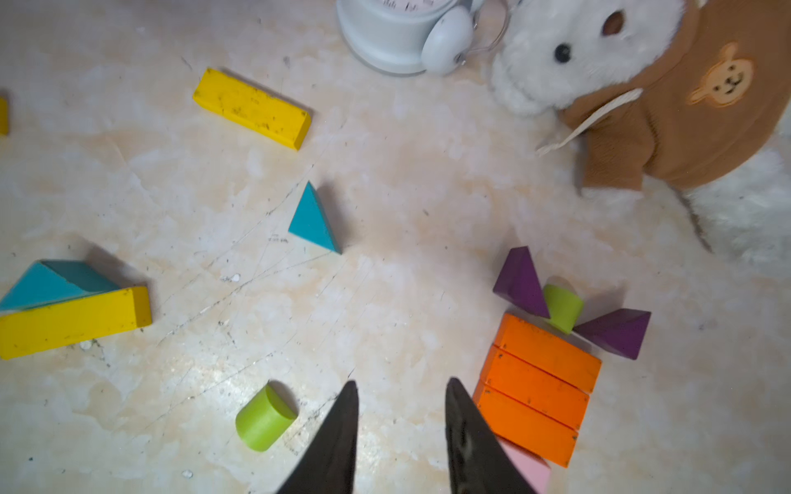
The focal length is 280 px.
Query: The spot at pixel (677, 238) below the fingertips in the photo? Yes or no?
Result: No.
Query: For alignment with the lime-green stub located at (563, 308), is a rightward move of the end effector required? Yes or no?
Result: Yes.
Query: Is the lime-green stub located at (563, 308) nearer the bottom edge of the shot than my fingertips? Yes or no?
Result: No.
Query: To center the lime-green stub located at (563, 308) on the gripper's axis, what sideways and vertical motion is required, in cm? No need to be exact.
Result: Right: 15 cm / down: 7 cm.
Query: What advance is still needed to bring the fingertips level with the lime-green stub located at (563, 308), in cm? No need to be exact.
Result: 13 cm.
